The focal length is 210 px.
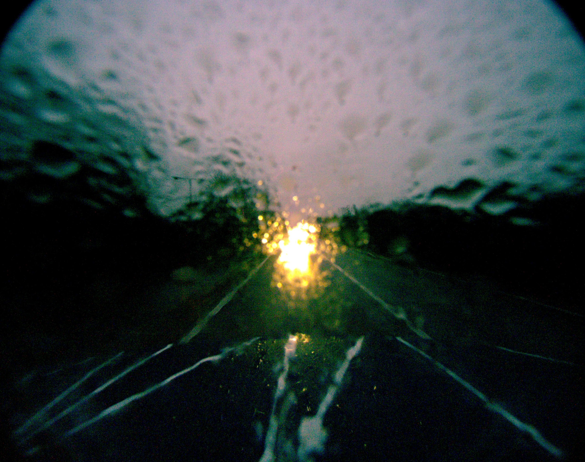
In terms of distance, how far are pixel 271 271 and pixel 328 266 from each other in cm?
262

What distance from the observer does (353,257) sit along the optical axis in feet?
41.8

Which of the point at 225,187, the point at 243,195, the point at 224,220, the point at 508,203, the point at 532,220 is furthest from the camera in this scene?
the point at 243,195

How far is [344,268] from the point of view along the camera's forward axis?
902 cm

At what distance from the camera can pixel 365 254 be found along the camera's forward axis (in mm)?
15722

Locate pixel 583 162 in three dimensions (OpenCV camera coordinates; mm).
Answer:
(21891, -5319, 15542)

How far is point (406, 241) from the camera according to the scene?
18.0 metres

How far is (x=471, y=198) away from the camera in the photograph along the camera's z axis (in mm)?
23199

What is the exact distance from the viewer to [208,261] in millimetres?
13459

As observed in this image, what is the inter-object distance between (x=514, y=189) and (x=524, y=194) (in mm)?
4383

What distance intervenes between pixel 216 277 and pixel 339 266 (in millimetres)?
5502

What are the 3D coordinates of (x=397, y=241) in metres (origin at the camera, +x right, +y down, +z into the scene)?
(9.59, 0.78, 18.98)

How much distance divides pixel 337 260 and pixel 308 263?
1.77 meters

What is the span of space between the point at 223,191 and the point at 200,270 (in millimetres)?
51584

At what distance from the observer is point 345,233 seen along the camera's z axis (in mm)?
38318

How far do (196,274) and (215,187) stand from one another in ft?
155

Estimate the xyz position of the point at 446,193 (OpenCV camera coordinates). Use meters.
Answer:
(23.65, -6.18, 31.76)

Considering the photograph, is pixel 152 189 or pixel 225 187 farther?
pixel 225 187

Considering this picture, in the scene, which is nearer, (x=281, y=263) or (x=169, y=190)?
(x=281, y=263)

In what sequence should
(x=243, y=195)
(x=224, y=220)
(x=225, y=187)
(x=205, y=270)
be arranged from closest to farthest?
(x=205, y=270)
(x=224, y=220)
(x=225, y=187)
(x=243, y=195)

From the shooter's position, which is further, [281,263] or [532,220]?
[532,220]

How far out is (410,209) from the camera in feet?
116

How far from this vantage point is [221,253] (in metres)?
16.8
